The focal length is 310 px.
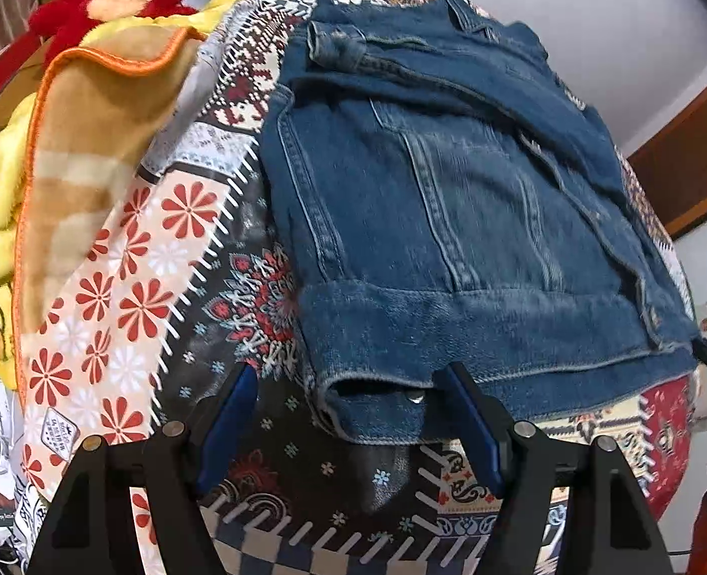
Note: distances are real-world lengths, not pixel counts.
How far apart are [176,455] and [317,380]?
5.7 cm

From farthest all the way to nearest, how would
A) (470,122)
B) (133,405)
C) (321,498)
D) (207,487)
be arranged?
(470,122)
(133,405)
(321,498)
(207,487)

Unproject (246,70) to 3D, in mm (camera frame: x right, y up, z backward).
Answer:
(-100, 203, -223)

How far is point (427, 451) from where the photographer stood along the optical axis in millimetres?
115

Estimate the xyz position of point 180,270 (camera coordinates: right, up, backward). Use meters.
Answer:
(-0.106, 0.010, -0.167)

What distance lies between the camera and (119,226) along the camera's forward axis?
0.547 ft

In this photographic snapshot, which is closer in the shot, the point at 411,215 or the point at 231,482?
the point at 231,482

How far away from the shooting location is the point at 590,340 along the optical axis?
0.415ft

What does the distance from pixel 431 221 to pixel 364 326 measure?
0.07 m

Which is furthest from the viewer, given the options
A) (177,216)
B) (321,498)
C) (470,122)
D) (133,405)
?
(470,122)

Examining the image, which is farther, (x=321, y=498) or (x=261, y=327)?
(x=261, y=327)

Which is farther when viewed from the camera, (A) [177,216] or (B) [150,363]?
(A) [177,216]

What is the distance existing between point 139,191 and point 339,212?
0.15 meters

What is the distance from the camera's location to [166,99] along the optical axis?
16.5 centimetres

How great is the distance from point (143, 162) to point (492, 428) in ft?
0.83

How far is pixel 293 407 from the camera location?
140 millimetres

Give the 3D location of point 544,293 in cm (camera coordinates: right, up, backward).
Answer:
(9.7, -0.3, -13.5)

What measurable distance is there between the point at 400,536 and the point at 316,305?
0.335 feet

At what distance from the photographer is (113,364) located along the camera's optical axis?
0.14 m

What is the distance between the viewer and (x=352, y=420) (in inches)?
4.22

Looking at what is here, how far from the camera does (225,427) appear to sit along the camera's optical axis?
0.08m

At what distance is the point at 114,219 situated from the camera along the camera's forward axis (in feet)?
0.55

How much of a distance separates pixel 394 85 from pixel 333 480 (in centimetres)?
27.0
